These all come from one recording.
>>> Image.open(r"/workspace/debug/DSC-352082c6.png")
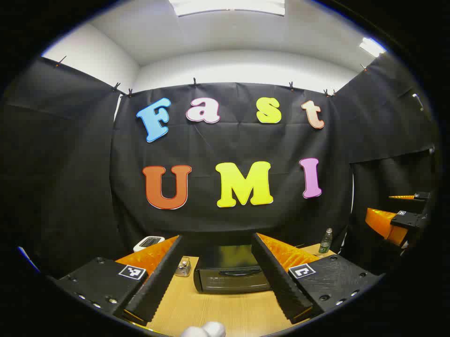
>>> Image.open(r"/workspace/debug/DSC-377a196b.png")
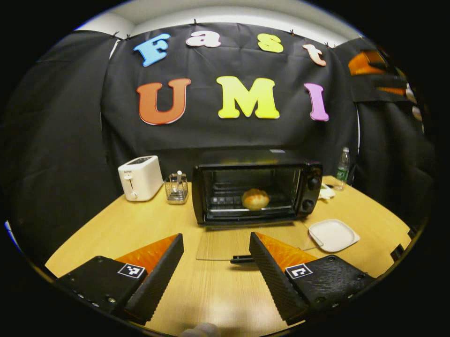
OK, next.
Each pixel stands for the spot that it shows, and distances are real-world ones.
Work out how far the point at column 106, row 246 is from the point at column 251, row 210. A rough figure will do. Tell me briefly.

About 0.41 m, straight-line.

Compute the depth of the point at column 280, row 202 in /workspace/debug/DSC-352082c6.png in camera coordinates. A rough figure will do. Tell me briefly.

Estimated at 0.82 m.

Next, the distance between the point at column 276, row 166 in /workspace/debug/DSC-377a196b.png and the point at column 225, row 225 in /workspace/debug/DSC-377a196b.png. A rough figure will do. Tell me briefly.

Around 0.21 m.

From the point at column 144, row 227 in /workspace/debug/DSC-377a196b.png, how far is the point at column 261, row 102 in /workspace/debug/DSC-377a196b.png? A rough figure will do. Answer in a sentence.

It comes to 0.80 m.

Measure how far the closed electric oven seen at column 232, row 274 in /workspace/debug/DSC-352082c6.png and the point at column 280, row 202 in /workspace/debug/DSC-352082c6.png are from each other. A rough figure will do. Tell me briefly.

Best guess: 0.57 m.

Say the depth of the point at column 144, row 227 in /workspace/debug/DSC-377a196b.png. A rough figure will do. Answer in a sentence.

Its depth is about 0.35 m.

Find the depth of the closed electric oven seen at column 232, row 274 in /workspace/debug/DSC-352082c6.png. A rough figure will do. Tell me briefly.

Roughly 0.35 m from the viewpoint.

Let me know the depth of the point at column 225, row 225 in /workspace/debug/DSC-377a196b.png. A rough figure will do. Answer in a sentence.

That's 0.37 m.

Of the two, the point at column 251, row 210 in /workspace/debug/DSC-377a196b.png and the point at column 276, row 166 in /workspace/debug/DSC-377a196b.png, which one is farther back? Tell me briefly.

The point at column 251, row 210 in /workspace/debug/DSC-377a196b.png.

